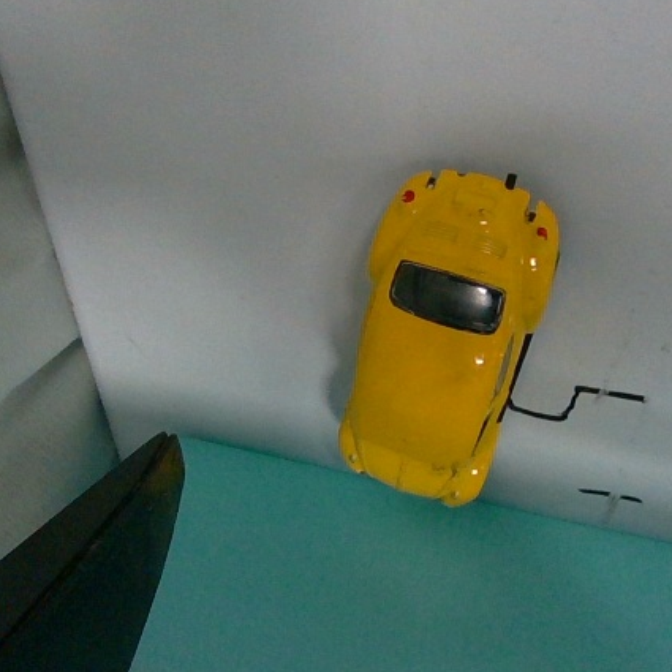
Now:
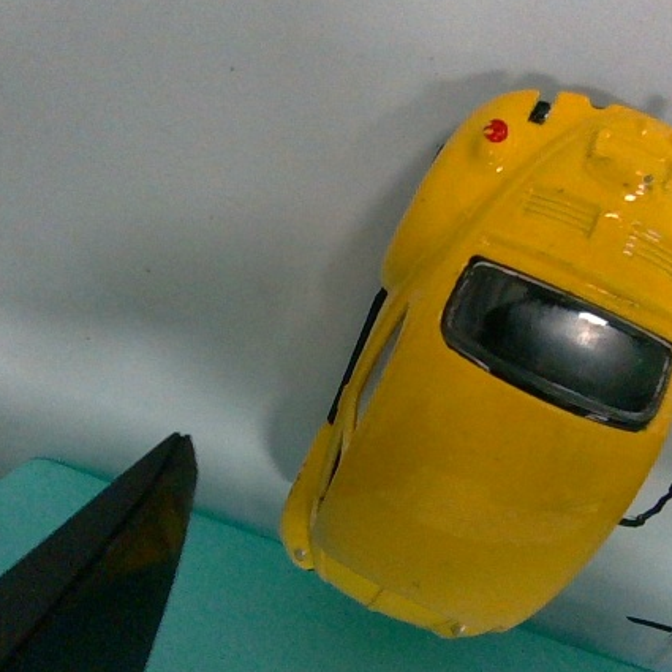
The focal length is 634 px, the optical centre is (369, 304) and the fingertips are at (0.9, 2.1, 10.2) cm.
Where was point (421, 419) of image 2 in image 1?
[385, 345]
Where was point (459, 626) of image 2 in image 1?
[453, 490]
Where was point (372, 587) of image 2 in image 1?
[392, 459]
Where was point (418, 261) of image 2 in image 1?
[379, 267]
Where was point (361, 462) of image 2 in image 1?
[365, 377]
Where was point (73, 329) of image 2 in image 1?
[198, 343]
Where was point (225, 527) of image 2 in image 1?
[313, 466]
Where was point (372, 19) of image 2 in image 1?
[348, 144]
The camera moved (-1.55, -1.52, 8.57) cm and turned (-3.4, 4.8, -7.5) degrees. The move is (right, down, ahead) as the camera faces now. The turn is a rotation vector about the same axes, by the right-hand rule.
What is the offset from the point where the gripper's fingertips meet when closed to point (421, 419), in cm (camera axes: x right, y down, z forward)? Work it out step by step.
Match in image 1: (385, 345)
Lens distortion: small
Corrected for the turn = (385, 345) rotated by (3.4, -4.8, 7.5) degrees = (329, 306)
Parallax in y = 306 - 419 = -113 px
Pixels from centre = 306 - 304 = 2 px
Depth = (focal length × move down - pixels from centre × move ahead) / parallax = (634 × (-1.52) - 2 × 8.57) / (-113) = (-963.68 - 17.14) / (-113) = -980.82 / (-113) = 8.7 cm
Right of the camera = (x - centre x) × depth / focal length = (421 - 369) × 8.7 / 634 = 0.7 cm
Down from the camera = (y - centre y) × depth / focal length = (419 - 304) × 8.7 / 634 = 1.6 cm
Offset = (right, down, depth) - fingertips = (0.7, 1.6, 8.7) - (0.9, 2.1, 10.2) = (-0.2, -0.5, -1.5) cm
Between the fingers? maybe
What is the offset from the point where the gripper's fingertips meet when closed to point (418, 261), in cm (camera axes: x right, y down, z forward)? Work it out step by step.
Match in image 1: (379, 267)
Lens distortion: small
Corrected for the turn = (379, 267) rotated by (3.4, -4.8, 7.5) degrees = (333, 227)
Parallax in x = 333 - 418 = -85 px
Pixels from centre = 333 - 369 = -36 px
Depth = (focal length × move right - pixels from centre × move ahead) / parallax = (634 × (-1.55) - (-36) × 8.57) / (-85) = (-982.7 - (-308.52)) / (-85) = -674.18 / (-85) = 7.9 cm
Right of the camera = (x - centre x) × depth / focal length = (418 - 369) × 7.9 / 634 = 0.6 cm
Down from the camera = (y - centre y) × depth / focal length = (261 - 304) × 7.9 / 634 = -0.5 cm
Offset = (right, down, depth) - fingertips = (0.6, -0.5, 7.9) - (0.9, 2.1, 10.2) = (-0.3, -2.6, -2.3) cm
Between the fingers? no
